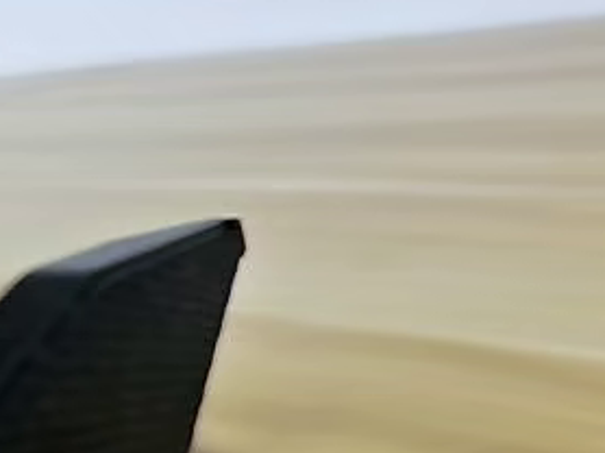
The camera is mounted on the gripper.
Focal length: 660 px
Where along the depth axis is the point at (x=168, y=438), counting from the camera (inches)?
3.4in
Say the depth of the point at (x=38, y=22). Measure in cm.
84.3cm
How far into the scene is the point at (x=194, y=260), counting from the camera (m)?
0.090m
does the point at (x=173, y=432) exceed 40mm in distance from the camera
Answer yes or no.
Yes
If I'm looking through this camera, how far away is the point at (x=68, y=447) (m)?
0.069m
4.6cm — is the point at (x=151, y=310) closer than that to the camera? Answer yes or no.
No
